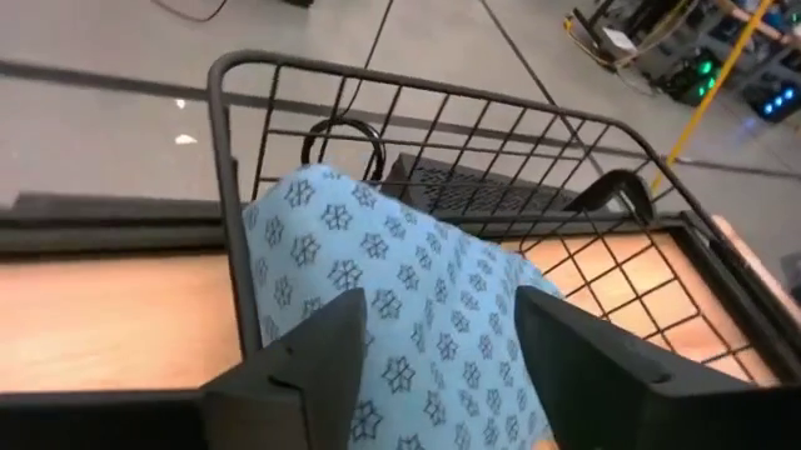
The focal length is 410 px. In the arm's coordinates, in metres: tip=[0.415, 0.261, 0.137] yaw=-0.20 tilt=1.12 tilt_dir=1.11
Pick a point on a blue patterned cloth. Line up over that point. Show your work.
Blue patterned cloth: pixel (338, 239)
Where the gripper would land: (375, 358)
Gap right in the picture ≈ -0.023 m
Gap up in the picture ≈ 0.032 m
Picture right, in the arm's axes = (cos(yaw), sin(yaw)) = (cos(-0.20), sin(-0.20)) = (0.980, -0.199)
Picture up, in the arm's axes = (-sin(yaw), cos(yaw)) = (0.199, 0.980)
Move = gap right × picture right + gap up × picture up = -0.023 × (0.980, -0.199) + 0.032 × (0.199, 0.980) = (-0.016, 0.036) m
Target = tip + move = (0.415, 0.261) + (-0.016, 0.036) = (0.399, 0.297) m
Length of the move = √((-0.016)² + 0.036²) = 0.039 m
Lined up before the move (within 0.02 m)? 0.039 ≥ 0.02, so no
